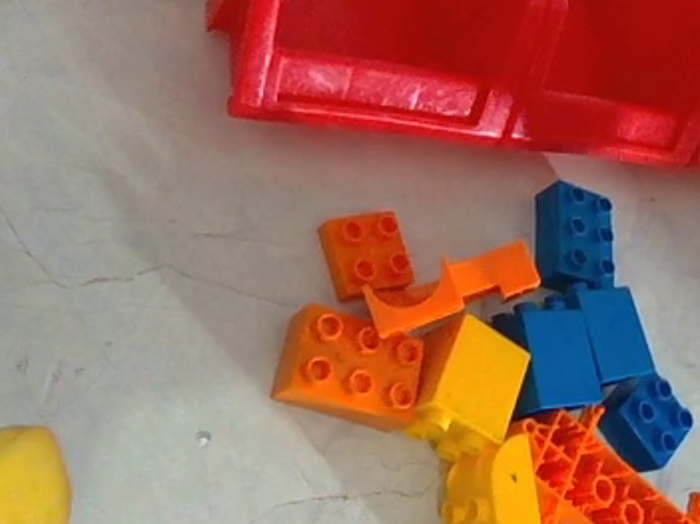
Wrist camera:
Query: Robot self-check: advance 6 cm in gripper direction; still short of the yellow cube at (471,367)? True or false?
Result: true
Query: How much further along its pointing direction must the tool tip go to reach the level of the blue brick at (573,218), in centimetres?
Result: 24.6 cm
Query: Identify whether the blue brick at (573,218) is left or right of the gripper in the image.
Result: right
